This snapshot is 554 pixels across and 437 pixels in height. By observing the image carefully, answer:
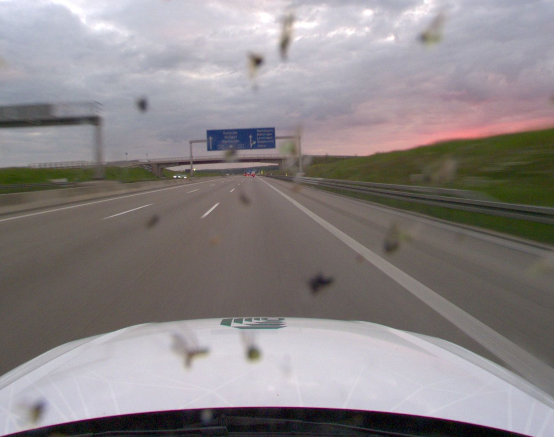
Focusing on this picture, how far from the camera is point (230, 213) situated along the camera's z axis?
14.7 metres

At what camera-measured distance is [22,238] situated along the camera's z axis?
30.9ft

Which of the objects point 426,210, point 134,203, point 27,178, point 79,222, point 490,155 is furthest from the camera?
point 27,178

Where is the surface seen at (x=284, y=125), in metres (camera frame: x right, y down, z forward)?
(1.10, -17.34, 71.92)

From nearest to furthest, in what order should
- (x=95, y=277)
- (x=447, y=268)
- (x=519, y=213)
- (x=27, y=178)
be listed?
(x=95, y=277) → (x=447, y=268) → (x=519, y=213) → (x=27, y=178)

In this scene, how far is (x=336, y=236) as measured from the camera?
31.1 feet

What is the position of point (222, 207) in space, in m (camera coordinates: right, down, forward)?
(-2.48, -0.50, 17.23)

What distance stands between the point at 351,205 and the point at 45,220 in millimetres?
12169

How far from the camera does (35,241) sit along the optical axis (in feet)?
29.8

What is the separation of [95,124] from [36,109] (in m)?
4.97

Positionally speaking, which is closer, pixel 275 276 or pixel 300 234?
pixel 275 276

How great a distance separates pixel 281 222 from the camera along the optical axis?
11.9m

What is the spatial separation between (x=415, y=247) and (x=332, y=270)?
2.60 metres

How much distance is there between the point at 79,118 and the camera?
26.7m

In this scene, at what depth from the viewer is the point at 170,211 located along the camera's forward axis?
16.0m

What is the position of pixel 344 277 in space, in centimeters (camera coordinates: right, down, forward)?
(93, 80, 590)

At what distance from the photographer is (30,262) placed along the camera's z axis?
6961 millimetres

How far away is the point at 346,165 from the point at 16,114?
105ft

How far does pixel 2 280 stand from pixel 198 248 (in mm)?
3368

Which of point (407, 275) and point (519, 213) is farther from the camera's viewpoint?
point (519, 213)

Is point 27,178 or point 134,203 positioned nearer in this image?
point 134,203

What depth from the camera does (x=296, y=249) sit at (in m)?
7.92

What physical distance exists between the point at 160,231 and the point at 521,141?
17.1 meters
